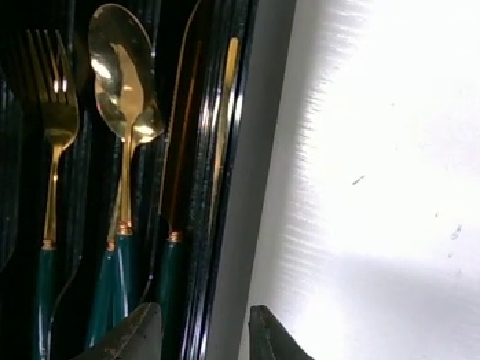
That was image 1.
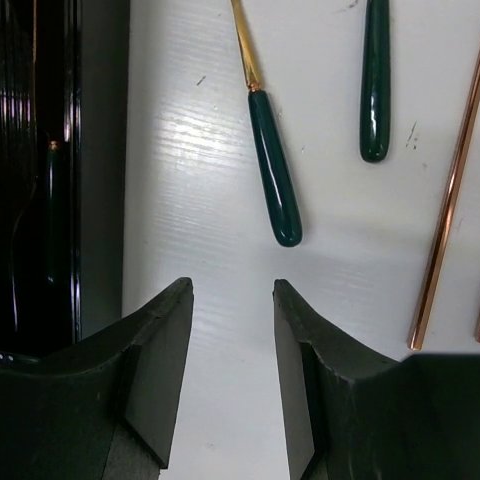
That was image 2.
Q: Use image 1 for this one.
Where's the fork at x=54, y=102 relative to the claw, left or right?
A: left
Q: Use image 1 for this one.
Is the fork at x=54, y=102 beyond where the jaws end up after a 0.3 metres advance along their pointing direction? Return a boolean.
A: false
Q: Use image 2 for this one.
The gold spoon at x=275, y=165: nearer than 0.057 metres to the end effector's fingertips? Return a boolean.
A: false
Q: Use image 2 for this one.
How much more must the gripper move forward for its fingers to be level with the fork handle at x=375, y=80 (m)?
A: 0.103
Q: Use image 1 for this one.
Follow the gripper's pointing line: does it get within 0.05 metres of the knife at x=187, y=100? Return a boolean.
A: true
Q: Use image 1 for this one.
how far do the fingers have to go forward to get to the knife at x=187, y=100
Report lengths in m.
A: 0.128
